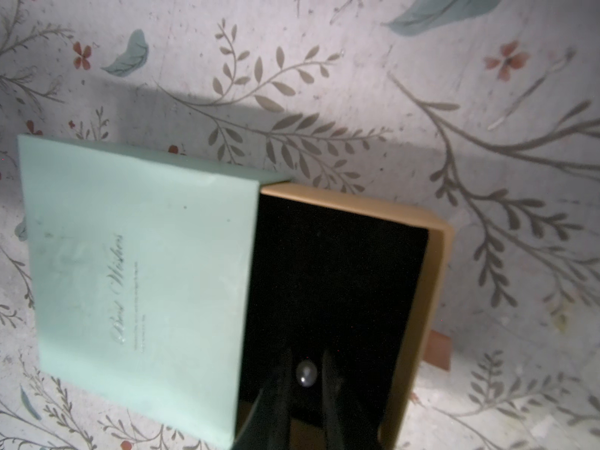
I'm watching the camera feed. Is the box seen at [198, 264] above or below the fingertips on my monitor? In the picture, the box seen at [198, 264] is above the fingertips.
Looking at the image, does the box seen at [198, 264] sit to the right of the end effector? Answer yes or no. No.
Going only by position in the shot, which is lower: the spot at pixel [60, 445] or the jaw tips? In the shot, the spot at pixel [60, 445] appears lower than the jaw tips.
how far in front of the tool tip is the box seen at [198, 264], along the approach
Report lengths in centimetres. 0.6 cm or so.
